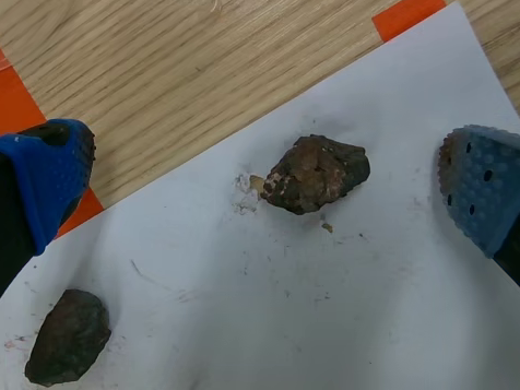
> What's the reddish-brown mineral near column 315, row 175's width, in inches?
0.7 inches
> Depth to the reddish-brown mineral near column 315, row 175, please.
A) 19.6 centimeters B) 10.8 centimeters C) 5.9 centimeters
B
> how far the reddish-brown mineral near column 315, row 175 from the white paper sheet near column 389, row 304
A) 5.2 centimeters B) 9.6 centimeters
A
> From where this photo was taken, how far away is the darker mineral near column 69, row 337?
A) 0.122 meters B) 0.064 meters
A
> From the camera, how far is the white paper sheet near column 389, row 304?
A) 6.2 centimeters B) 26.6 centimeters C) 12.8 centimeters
C
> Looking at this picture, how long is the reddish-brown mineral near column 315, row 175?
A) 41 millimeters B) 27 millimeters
B
